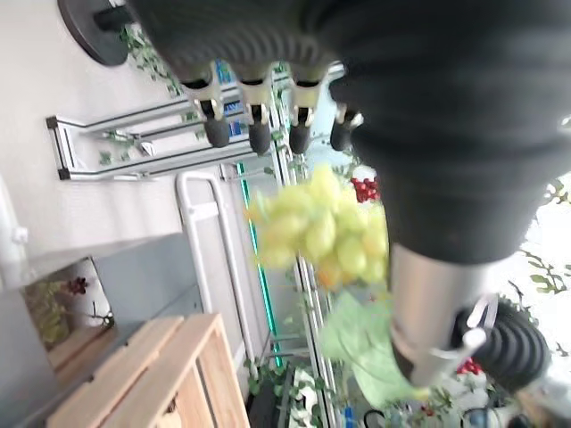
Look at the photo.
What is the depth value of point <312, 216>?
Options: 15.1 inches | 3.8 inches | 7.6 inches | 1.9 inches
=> 7.6 inches
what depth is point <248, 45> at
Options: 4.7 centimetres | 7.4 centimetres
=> 7.4 centimetres
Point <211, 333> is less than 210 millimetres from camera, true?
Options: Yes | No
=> No
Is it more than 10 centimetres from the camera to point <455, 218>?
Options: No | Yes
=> No
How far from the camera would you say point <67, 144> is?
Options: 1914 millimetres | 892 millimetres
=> 892 millimetres
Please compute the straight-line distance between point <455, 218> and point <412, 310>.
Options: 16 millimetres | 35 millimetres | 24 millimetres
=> 35 millimetres
